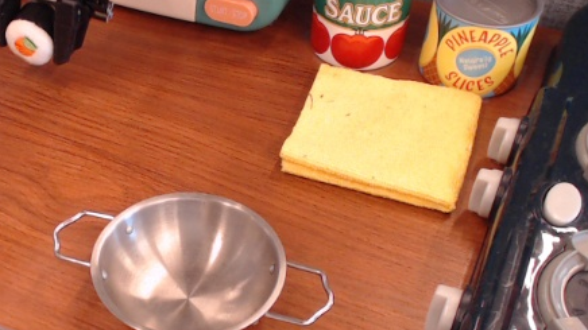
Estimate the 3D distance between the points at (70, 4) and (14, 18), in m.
0.066
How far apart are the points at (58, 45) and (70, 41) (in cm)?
1.1
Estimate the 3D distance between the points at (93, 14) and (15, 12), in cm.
6.9
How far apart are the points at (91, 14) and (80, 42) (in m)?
0.037
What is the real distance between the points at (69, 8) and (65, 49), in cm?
3.1
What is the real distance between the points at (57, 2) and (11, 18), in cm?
4.7
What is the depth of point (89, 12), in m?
0.516
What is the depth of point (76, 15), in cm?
51.0
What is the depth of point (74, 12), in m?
0.508
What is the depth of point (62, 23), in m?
0.516
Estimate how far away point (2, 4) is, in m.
0.531
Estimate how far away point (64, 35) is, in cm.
52.2
